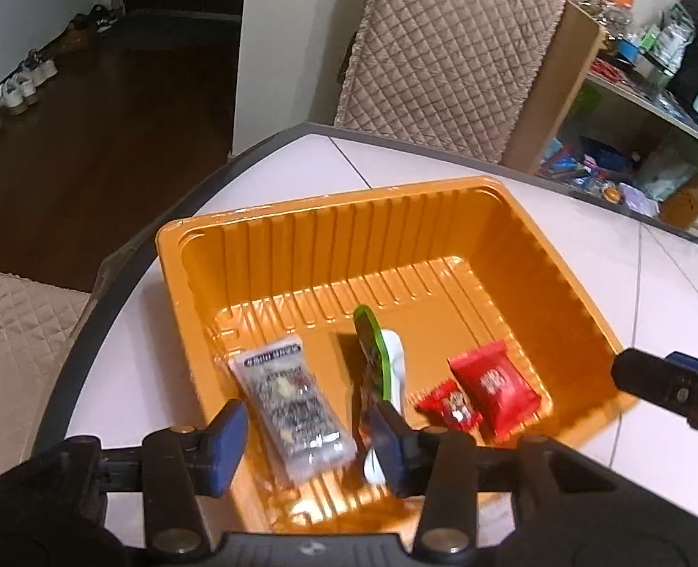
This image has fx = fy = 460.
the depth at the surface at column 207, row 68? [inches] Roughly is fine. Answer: Roughly 77 in.
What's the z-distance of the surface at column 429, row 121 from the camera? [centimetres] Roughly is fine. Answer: Roughly 106 cm.
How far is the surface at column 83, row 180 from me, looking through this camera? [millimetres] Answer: Roughly 1358 mm.
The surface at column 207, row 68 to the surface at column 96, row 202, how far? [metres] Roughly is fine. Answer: Roughly 1.03 m.
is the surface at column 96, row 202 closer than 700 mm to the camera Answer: No.
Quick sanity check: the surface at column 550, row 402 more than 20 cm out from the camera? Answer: Yes.
